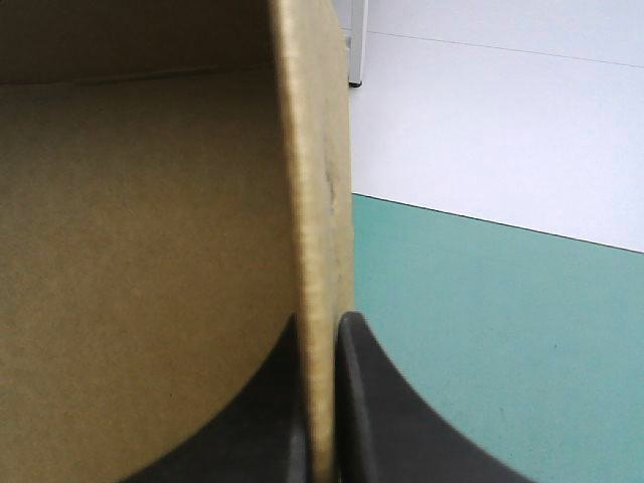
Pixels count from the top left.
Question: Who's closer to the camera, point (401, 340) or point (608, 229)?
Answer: Depth-wise, of point (401, 340) and point (608, 229), the nearer is point (401, 340).

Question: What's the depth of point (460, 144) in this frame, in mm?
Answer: Point (460, 144) appears at a camera distance of 670 mm.

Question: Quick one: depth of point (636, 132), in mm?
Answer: Along the camera's viewing axis, point (636, 132) is 677 mm out.

